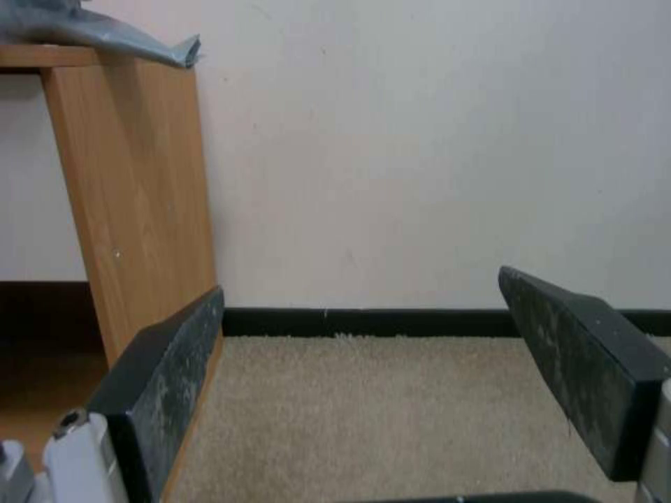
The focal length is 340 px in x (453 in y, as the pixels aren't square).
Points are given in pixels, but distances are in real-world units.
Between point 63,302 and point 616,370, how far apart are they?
0.861 m

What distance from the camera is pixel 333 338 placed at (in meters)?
0.757

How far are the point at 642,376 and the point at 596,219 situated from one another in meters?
0.779

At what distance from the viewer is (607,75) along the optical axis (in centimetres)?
60.1

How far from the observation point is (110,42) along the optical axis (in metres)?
0.326

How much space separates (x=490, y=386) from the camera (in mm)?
666

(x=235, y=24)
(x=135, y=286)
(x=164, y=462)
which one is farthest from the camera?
(x=235, y=24)

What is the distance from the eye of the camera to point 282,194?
25.98 inches

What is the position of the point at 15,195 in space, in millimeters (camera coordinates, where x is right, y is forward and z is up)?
(-295, 308, 40)

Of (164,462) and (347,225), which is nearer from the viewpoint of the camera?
(164,462)

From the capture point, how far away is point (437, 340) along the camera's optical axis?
2.507 ft

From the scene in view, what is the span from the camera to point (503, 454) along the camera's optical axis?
554 millimetres

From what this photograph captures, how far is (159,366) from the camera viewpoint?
8.2 cm

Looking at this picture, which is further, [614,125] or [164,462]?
[614,125]

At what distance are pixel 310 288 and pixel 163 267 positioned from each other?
321mm

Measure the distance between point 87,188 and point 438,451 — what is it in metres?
0.555

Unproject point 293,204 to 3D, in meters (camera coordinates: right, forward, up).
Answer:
(-0.085, 0.667, 0.072)

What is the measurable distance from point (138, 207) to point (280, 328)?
1.310 feet

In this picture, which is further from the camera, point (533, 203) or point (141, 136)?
point (533, 203)

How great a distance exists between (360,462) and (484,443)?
0.214 m

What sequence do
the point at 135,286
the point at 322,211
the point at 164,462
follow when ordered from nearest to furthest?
the point at 164,462, the point at 135,286, the point at 322,211

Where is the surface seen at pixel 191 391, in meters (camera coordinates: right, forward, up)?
(-0.042, 0.098, -0.030)

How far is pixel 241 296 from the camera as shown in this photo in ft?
2.392
